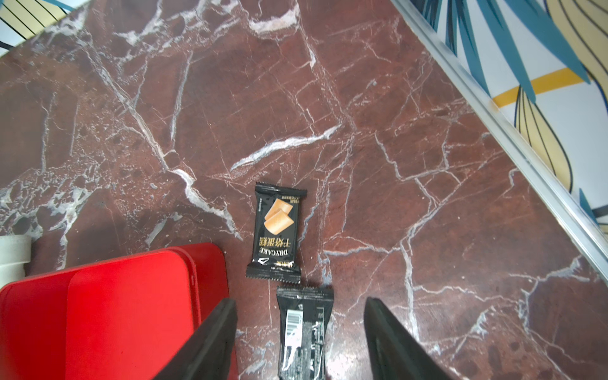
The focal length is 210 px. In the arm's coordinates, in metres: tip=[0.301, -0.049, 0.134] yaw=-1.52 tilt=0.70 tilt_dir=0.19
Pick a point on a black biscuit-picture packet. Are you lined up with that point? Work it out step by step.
Black biscuit-picture packet: at (276, 233)
Spot straight below the gripper: (314, 270)
Offset right in the picture ≈ -0.036 m
Offset up in the picture ≈ 0.034 m
Picture right, in the arm's axes = (cos(yaw), sin(yaw)) = (cos(-1.52), sin(-1.52)) = (0.051, -0.999)
Picture up, in the arm's axes = (-sin(yaw), cos(yaw)) = (0.999, 0.051)
Move = offset right · picture right + offset up · picture up = -0.036 · (0.051, -0.999) + 0.034 · (0.999, 0.051) = (0.032, 0.038) m
Goal = tip + move = (0.301, -0.049) + (0.032, 0.038) = (0.333, -0.011) m
Length of the move = √(0.032² + 0.038²) = 0.050 m
Lined up (within 0.02 m)? 0.050 ≥ 0.02, so no
